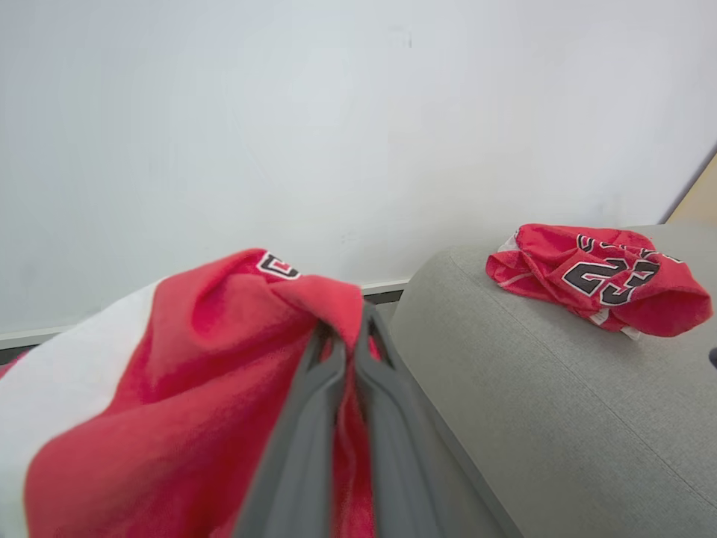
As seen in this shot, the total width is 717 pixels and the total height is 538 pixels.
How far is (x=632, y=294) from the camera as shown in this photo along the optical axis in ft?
1.389

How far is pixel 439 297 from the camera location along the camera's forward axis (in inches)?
24.15

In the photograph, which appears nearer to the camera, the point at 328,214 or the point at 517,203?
the point at 328,214

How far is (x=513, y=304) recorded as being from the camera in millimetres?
538

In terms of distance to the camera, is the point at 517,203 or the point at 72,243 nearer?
the point at 72,243

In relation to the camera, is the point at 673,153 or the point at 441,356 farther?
the point at 673,153

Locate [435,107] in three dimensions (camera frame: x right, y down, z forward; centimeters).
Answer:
(15.0, -31.4, 72.9)

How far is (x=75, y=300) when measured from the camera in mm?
612

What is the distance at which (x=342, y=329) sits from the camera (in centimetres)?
8.8

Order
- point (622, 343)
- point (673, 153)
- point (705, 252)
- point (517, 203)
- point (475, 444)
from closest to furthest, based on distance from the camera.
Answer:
point (622, 343), point (475, 444), point (705, 252), point (517, 203), point (673, 153)

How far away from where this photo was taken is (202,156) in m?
0.581

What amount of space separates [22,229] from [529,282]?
76.7 cm

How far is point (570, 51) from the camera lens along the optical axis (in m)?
0.797

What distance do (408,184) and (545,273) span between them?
14.87 inches

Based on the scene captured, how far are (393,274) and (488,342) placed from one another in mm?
453

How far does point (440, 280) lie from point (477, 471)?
30.7 centimetres

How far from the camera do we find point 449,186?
869 millimetres

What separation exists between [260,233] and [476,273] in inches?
16.03

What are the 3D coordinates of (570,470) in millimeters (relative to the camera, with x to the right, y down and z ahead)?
(253, 240, 428)

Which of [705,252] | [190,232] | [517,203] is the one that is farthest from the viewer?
[517,203]

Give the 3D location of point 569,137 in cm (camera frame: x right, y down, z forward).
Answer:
(53.6, -33.4, 95.7)

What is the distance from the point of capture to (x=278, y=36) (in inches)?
21.10

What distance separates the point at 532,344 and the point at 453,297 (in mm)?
139
